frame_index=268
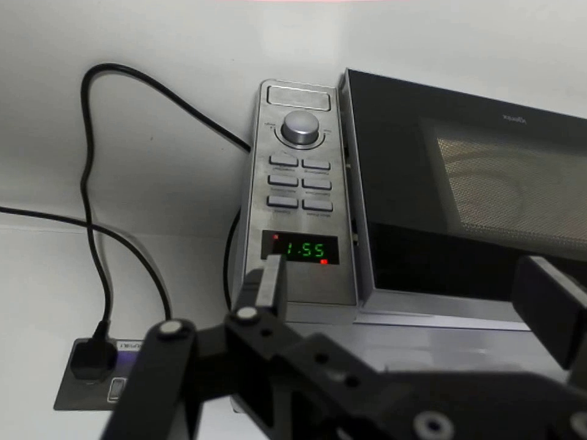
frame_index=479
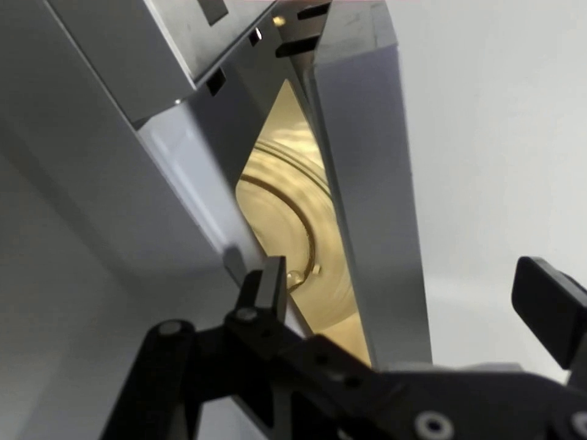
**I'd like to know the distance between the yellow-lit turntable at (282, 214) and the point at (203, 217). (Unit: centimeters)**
~25.3 centimetres

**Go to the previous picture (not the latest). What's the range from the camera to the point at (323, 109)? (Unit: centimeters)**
~39.4 centimetres

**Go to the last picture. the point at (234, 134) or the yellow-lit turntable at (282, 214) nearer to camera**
the point at (234, 134)

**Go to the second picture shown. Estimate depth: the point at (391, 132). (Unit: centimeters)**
~12.4 centimetres

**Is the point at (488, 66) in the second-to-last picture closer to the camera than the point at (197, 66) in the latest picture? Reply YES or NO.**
NO

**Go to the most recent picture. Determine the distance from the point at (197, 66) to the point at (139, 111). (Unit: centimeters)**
~2.1 centimetres

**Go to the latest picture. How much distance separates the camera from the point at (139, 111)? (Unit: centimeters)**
~12.3 centimetres

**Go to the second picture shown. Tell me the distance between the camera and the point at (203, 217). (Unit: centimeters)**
~15.1 centimetres

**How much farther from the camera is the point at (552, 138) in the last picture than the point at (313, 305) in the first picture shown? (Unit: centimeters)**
9.7 centimetres

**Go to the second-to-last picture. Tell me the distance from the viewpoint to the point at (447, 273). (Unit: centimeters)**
~27.7 centimetres

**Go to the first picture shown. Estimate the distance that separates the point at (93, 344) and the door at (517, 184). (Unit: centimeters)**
~50.5 centimetres

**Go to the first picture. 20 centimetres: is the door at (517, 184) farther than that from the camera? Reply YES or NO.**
YES

